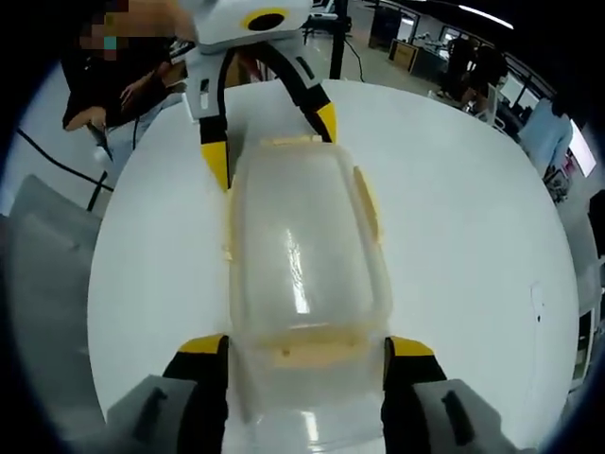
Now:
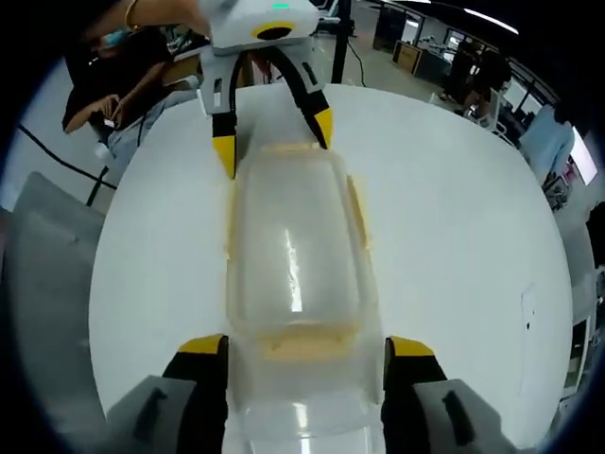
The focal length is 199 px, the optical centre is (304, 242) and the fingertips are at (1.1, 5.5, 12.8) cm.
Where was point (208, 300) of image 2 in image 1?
[207, 300]
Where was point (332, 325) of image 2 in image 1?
[342, 327]
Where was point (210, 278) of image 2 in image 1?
[208, 277]
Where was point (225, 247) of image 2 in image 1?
[224, 246]
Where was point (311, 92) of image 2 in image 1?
[309, 87]
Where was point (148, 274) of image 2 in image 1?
[144, 274]
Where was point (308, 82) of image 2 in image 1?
[305, 77]
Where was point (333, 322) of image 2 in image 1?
[342, 324]
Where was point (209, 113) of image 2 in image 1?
[196, 117]
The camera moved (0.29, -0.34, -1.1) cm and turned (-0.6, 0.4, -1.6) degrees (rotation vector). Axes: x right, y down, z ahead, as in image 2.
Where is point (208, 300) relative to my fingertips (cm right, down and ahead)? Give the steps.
In image 1: (207, 300)
Lens distortion: too large to triangulate
Depth ≈ 13.8 cm
Right of the camera ≈ -7.5 cm
Down from the camera ≈ 4.5 cm
Offset = (right, down, depth) - fingertips = (-7.5, 4.5, 13.8) - (1.1, 5.5, 12.8) = (-8.6, -1.0, 1.0) cm
Would the fingertips close on that exact spot? no
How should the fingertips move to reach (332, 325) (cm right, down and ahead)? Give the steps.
In image 1: (342, 327)
Lens distortion: small
With the camera's turn undone = (342, 327) rotated by (0.6, -0.4, 1.6) degrees = (338, 325)
Disparity in x = 338 - 332 = 6 px, too small to triangulate
Depth ≈ 13.6 cm
Right of the camera ≈ 2.1 cm
Down from the camera ≈ 6.0 cm
Offset = (right, down, depth) - fingertips = (2.1, 6.0, 13.6) - (1.1, 5.5, 12.8) = (1.0, 0.5, 0.8) cm
Would the fingertips close on that exact spot? maybe
